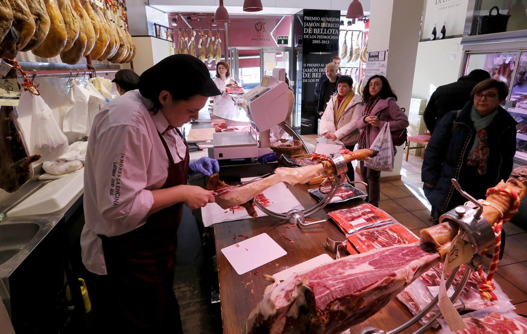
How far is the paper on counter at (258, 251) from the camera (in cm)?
146.7
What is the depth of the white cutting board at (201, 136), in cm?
361.2
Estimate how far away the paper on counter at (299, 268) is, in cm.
135.0
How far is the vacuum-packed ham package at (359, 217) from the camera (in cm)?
170.5
